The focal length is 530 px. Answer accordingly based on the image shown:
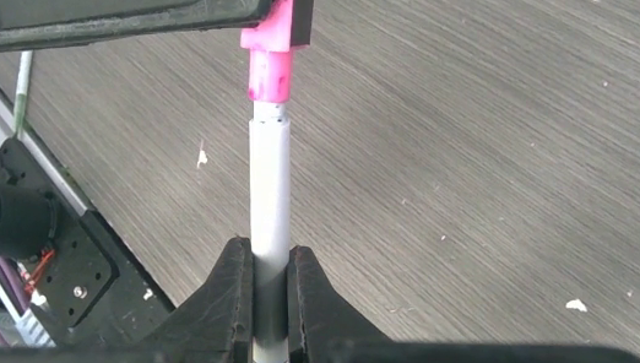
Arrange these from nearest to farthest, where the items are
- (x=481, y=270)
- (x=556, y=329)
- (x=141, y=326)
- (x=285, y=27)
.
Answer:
(x=285, y=27) → (x=556, y=329) → (x=481, y=270) → (x=141, y=326)

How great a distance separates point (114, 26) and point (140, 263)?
348 millimetres

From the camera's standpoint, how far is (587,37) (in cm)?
33.3

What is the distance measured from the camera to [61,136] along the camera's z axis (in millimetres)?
486

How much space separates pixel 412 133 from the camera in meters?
0.362

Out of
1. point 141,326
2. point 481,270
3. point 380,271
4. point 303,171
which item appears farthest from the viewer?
point 141,326

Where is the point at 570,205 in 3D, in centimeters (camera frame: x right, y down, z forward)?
(14.6, 1.4, 31.8)

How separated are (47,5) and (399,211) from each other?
0.272 m

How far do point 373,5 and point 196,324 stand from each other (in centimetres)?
34.5

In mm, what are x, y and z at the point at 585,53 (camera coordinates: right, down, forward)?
(160, -77, 332)

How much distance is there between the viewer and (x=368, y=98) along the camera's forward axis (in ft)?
1.240

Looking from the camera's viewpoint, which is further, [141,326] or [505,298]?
[141,326]

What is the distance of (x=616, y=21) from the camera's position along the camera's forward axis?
329 mm

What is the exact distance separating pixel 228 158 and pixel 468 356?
387 millimetres

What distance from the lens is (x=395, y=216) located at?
35.5 centimetres

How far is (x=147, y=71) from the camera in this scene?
46.1 centimetres

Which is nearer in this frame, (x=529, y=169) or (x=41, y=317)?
(x=529, y=169)

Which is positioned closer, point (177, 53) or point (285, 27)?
point (285, 27)

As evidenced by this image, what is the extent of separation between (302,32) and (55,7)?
0.181ft

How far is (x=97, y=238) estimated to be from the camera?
442 millimetres

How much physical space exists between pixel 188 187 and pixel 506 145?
23.8 cm

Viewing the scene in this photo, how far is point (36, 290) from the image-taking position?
0.451 metres

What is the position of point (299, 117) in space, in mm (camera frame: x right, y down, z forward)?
(-16, -48, 395)
